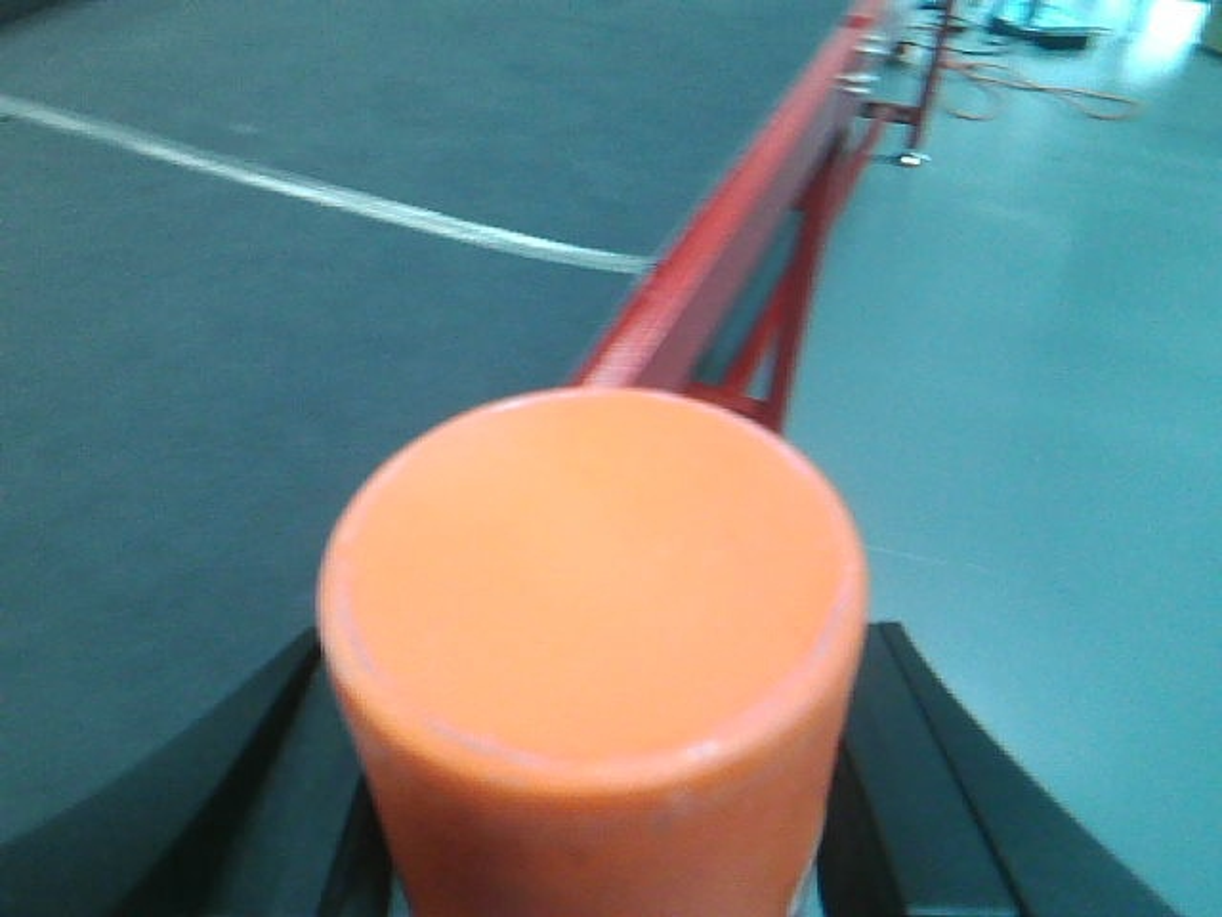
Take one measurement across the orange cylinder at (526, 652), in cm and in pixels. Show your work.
Physical size ≈ 4.6 cm
Opposite edges: (325, 652), (860, 652)
Size in pixels = 860 - 325 = 535 px
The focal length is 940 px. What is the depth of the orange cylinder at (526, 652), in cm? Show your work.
Depth = focal length × physical size / size in pixels = 940 × 4.6 / 535 = 8.1 cm
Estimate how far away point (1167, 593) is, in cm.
166.8
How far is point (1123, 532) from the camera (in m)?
1.775
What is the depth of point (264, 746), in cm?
9.2
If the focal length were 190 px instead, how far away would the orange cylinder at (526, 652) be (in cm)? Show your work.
Depth = focal length × physical size / size in pixels = 190 × 4.6 / 535 = 1.6 cm
